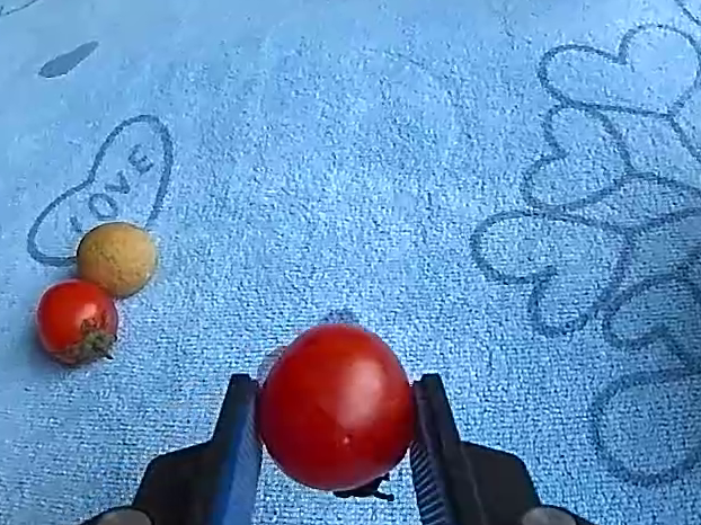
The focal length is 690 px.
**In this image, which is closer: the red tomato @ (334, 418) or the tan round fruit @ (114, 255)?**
the red tomato

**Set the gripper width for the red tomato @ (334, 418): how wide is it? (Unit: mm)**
27 millimeters

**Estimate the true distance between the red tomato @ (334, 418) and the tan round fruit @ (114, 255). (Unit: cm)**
13.8 centimeters

